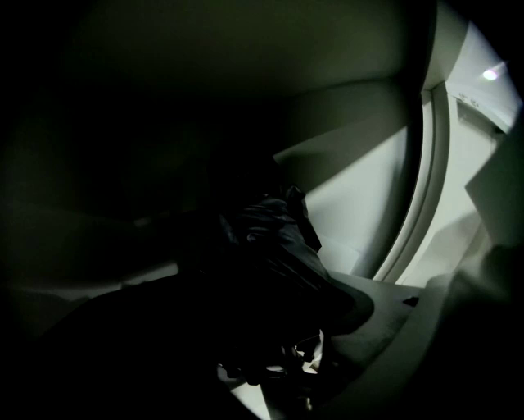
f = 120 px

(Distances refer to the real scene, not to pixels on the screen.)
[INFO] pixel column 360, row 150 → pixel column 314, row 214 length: 129 mm
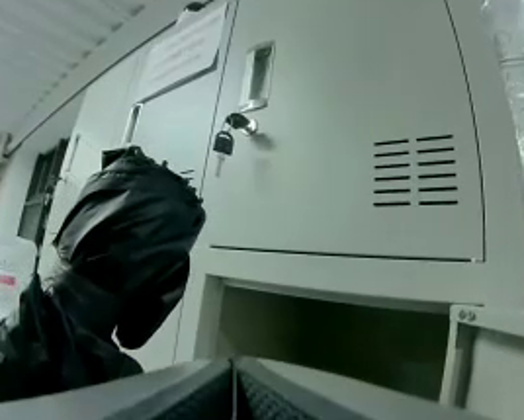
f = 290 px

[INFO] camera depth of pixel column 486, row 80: 212 mm
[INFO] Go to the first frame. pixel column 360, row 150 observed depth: 128 mm
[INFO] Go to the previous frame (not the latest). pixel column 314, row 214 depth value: 219 mm
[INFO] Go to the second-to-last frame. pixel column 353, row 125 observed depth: 123 mm
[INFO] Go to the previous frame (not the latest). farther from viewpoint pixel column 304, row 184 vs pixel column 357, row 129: Pixel column 304, row 184
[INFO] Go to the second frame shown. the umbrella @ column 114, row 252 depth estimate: 150 mm
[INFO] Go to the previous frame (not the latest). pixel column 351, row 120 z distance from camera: 122 mm
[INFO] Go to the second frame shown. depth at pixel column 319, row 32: 321 mm
